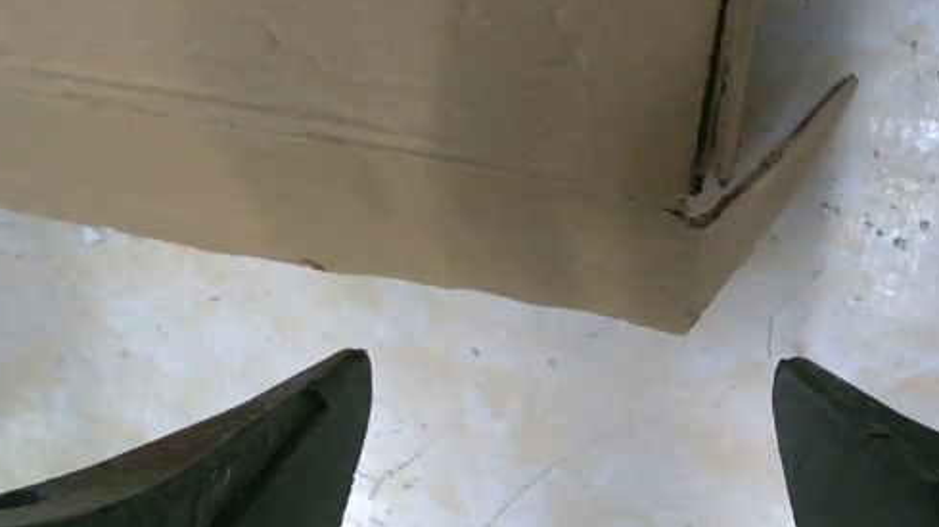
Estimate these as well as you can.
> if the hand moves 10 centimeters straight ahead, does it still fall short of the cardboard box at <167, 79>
No
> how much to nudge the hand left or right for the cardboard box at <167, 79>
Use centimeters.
8 to the left
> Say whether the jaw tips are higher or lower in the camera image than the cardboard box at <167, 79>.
Lower
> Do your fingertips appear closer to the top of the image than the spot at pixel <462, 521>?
Yes
